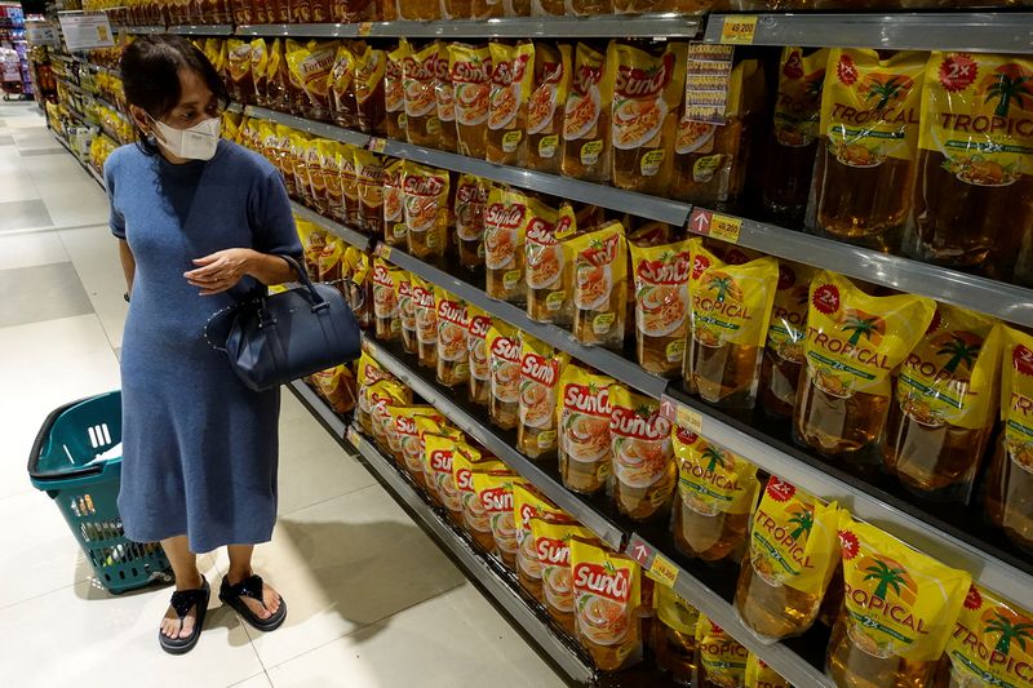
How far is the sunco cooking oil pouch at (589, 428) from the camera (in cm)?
177.8
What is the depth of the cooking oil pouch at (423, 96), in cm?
222.9
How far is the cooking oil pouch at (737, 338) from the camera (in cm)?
137.8
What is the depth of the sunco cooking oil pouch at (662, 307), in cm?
153.8
